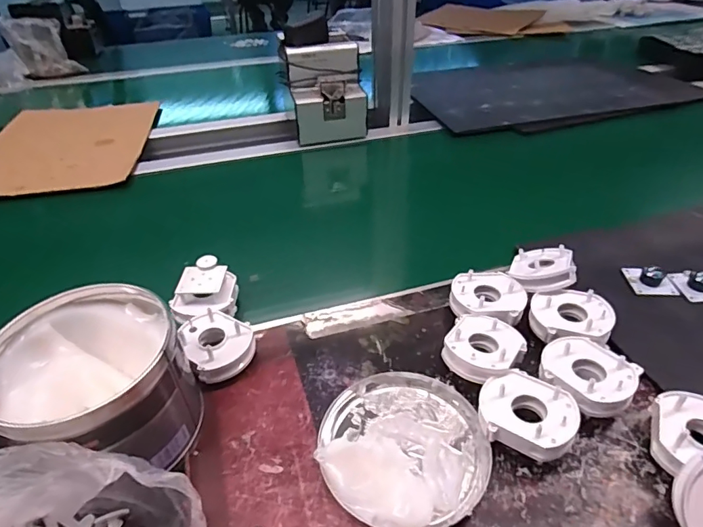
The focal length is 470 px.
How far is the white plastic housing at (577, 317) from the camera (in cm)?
43.8
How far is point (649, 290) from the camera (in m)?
0.490
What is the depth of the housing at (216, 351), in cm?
43.4
